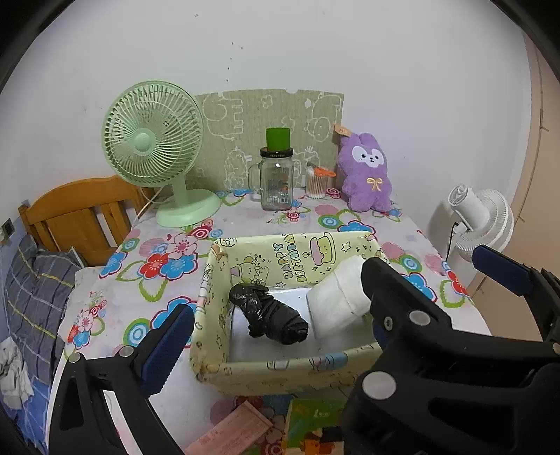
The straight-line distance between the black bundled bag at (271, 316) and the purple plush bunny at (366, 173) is 40.9 cm.
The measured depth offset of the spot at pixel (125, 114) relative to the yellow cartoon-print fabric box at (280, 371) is 12.1 cm.
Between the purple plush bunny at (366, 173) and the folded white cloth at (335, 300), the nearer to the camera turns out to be the folded white cloth.
